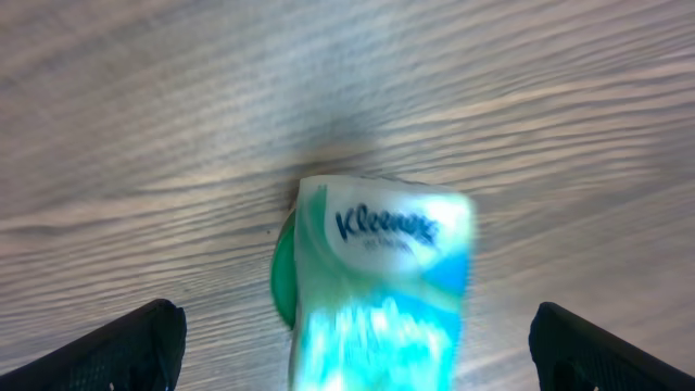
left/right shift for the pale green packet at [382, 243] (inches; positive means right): +0.4
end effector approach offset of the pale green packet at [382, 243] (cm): 1.3
